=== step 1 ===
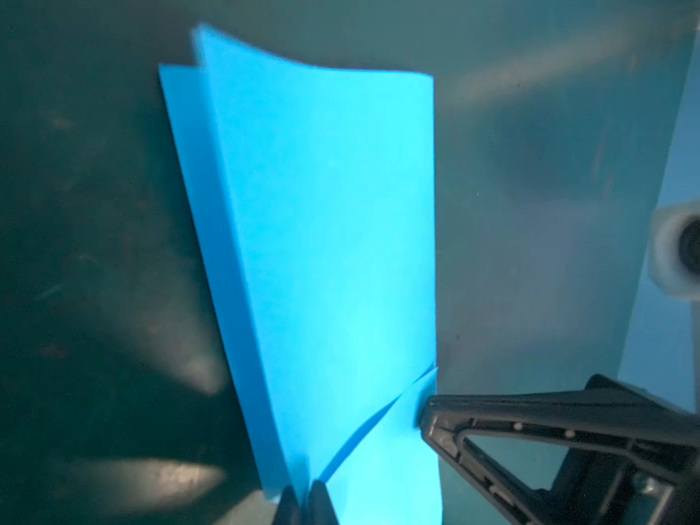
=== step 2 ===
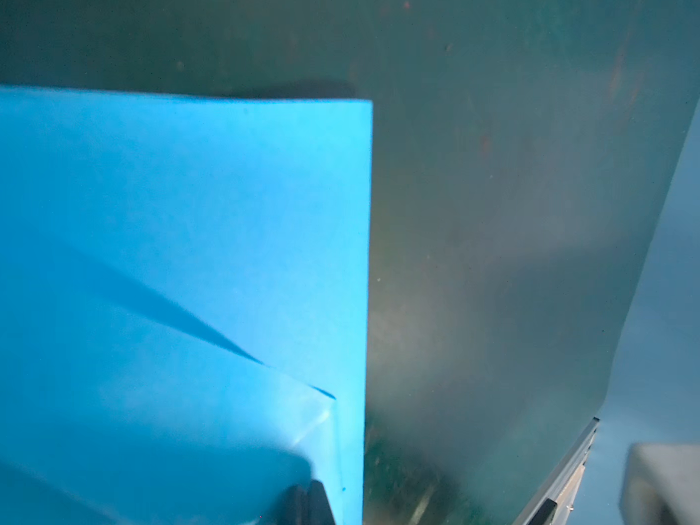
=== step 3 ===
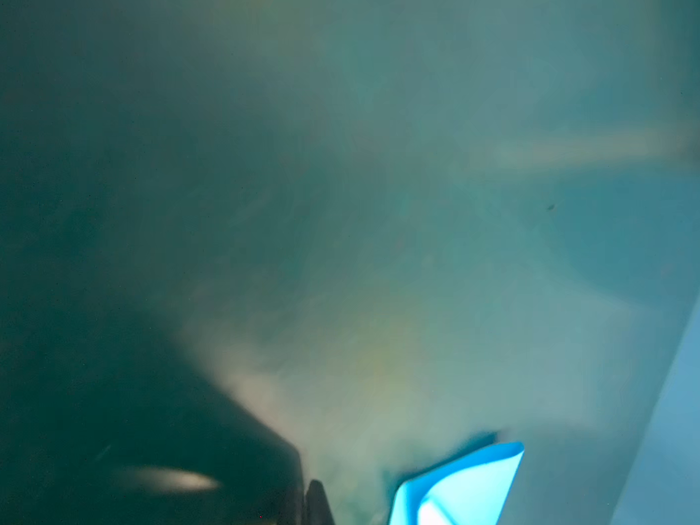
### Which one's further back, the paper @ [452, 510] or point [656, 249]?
point [656, 249]

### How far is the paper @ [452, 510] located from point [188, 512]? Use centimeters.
12.7

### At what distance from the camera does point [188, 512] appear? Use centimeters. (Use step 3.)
6.8

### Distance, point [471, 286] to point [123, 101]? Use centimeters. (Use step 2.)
12.5

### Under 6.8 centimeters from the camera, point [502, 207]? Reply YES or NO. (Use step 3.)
NO

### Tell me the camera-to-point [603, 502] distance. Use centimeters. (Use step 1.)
11.7

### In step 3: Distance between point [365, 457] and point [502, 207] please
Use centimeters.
9.5

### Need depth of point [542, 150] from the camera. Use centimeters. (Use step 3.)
14.3

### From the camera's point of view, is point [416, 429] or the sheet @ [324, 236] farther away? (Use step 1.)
point [416, 429]

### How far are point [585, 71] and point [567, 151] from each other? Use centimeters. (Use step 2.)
3.0

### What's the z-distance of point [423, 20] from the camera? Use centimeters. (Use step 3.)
8.9

